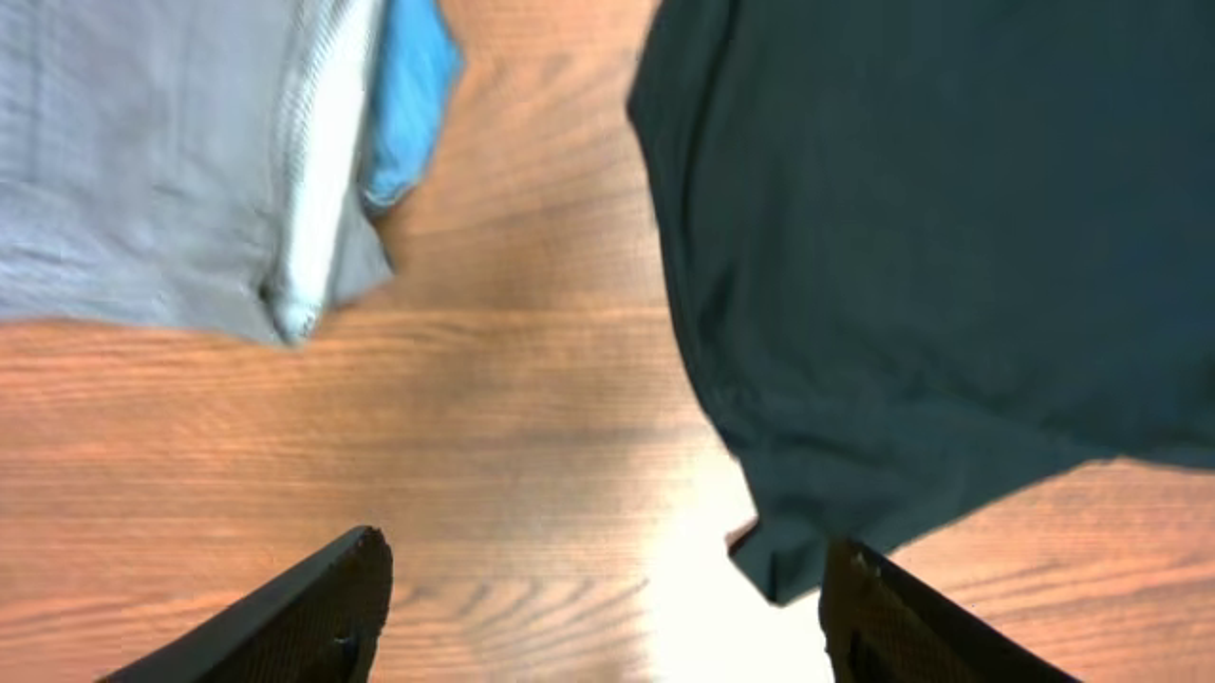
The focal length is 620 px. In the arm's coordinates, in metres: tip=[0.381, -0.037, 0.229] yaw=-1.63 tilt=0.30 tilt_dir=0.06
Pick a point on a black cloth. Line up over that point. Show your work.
Black cloth: at (931, 160)
Going straight down, the gripper lands at: (624, 336)
Error right in the picture ≈ 0.151 m
Error up in the picture ≈ 0.092 m
Picture right, in the arm's axes = (cos(yaw), sin(yaw)) = (cos(-1.63), sin(-1.63)) = (-0.059, -0.998)
Picture up, in the arm's axes = (-sin(yaw), cos(yaw)) = (0.998, -0.059)
Move = error right · picture right + error up · picture up = 0.151 · (-0.059, -0.998) + 0.092 · (0.998, -0.059) = (0.083, -0.156) m
New position = tip + move = (0.381, -0.037) + (0.083, -0.156) = (0.464, -0.193) m
Distance to move = √(0.083² + (-0.156)²) = 0.177 m
Lined up before the move (within 0.02 m)? 0.177 ≥ 0.02, so no
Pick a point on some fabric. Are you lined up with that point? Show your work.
Fabric: at (145, 82)
Going straight down, the gripper lands at: (624, 336)
Error right in the picture ≈ -0.176 m
Error up in the picture ≈ 0.105 m
Picture right, in the arm's axes = (cos(yaw), sin(yaw)) = (cos(-1.63), sin(-1.63)) = (-0.059, -0.998)
Picture up, in the arm's axes = (-sin(yaw), cos(yaw)) = (0.998, -0.059)
Move = error right · picture right + error up · picture up = -0.176 · (-0.059, -0.998) + 0.105 · (0.998, -0.059) = (0.115, 0.169) m
New position = tip + move = (0.381, -0.037) + (0.115, 0.169) = (0.496, 0.132) m
Distance to move = √(0.115² + 0.169²) = 0.204 m
Lined up (within 0.02 m)? 0.204 ≥ 0.02, so no
